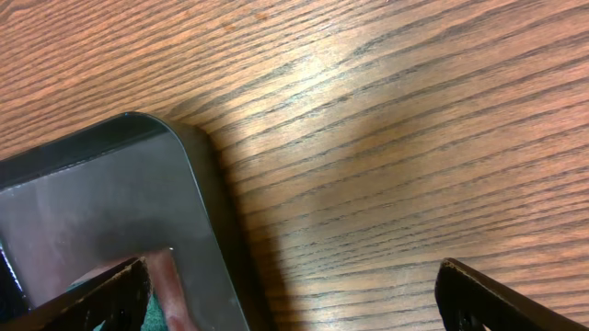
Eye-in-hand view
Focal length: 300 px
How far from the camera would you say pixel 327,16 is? 5.8 inches.
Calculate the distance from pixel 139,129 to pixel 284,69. 3.2 inches.
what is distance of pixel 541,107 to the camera 5.5 inches.
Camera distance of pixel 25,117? 7.4 inches.
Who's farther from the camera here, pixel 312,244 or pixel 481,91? Pixel 312,244.
